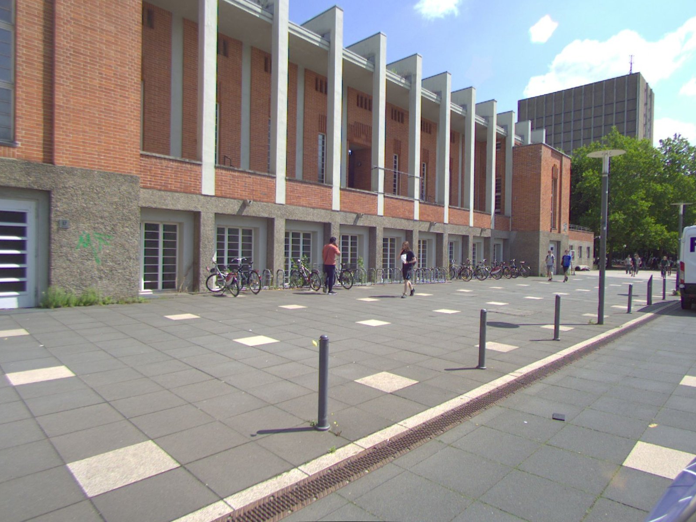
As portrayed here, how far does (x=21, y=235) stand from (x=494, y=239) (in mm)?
26113

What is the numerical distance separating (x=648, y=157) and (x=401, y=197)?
48600 millimetres

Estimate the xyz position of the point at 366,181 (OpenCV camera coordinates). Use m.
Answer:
(1.04, -4.38, 24.65)

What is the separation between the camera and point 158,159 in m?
13.2

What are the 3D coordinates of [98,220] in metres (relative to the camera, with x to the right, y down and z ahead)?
(-5.87, -0.92, 10.20)

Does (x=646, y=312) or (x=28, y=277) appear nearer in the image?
(x=28, y=277)

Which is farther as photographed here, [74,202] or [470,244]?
[470,244]

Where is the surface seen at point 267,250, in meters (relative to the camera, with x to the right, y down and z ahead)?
(-3.08, -0.39, 16.58)

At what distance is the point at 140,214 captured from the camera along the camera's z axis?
13.3 m

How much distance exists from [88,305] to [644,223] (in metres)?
61.6

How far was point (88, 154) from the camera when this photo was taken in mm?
10041

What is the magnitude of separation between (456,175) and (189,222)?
68.6 feet

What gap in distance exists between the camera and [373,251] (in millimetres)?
20676

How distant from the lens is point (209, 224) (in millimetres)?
14459

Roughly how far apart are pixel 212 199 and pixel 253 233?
8.32 feet

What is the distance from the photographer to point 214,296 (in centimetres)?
1245

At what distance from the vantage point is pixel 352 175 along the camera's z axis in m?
25.4

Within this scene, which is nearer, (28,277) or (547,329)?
(547,329)

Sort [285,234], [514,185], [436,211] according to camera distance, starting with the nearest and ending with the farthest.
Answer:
[285,234] → [436,211] → [514,185]

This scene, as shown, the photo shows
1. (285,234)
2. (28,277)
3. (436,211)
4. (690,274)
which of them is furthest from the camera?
(436,211)

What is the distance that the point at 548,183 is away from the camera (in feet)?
99.7

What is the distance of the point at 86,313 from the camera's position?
893cm

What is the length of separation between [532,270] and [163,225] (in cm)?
2423
